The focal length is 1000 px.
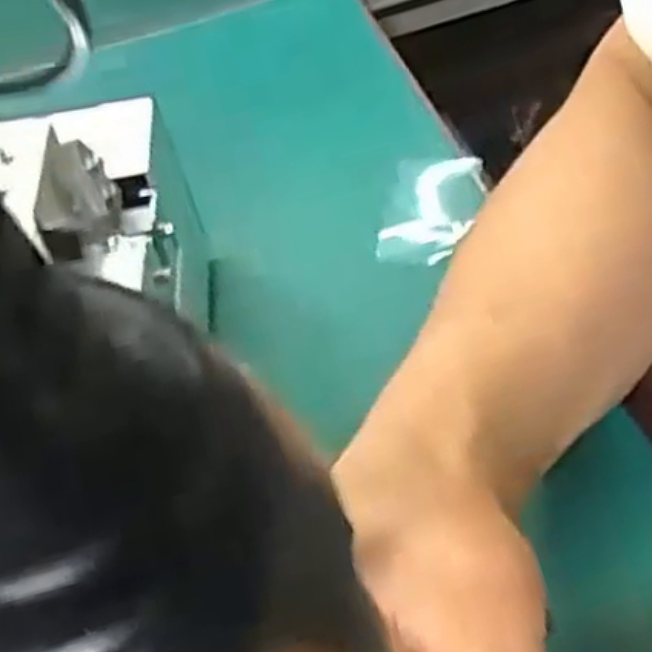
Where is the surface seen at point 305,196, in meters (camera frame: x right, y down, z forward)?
(-0.011, -0.077, 0.589)

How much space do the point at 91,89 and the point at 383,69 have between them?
15.7 cm

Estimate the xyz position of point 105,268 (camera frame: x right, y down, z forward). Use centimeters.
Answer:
(-6.3, -1.8, 30.1)

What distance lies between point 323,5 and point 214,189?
0.12 meters

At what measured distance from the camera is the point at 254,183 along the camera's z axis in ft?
1.90

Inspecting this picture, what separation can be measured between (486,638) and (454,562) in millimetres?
14

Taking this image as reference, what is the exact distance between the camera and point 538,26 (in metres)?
0.59

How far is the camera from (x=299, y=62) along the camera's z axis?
0.55 metres

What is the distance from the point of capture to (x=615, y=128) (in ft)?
1.02

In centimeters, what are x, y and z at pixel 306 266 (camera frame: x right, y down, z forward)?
(-1.0, -3.6, 60.3)

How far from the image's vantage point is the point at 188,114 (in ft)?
1.80

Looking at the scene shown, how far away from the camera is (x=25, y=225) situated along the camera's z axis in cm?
28.3

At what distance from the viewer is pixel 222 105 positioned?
21.70 inches

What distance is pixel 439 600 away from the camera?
0.16 m

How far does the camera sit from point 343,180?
1.937 ft

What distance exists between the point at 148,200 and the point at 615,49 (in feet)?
0.54

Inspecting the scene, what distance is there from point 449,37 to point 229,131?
14.6 centimetres

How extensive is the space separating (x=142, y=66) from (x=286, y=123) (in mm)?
86
